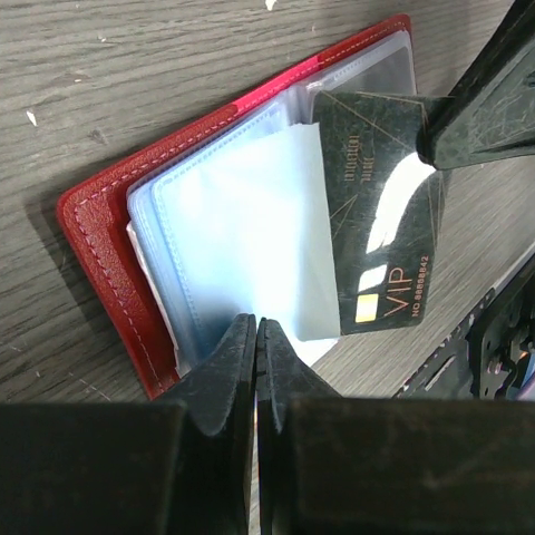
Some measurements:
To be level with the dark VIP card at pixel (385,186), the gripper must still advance 40 mm.
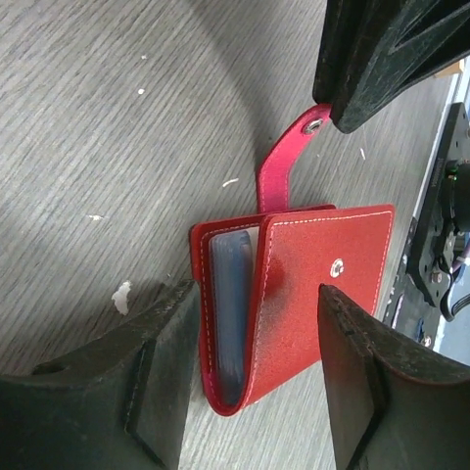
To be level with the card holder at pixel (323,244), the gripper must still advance 23 mm.
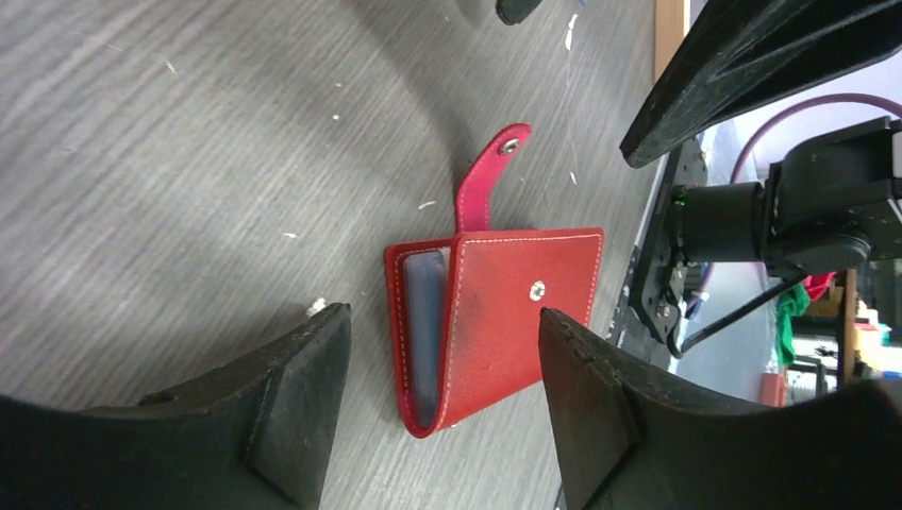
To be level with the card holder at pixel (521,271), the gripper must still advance 30 mm.
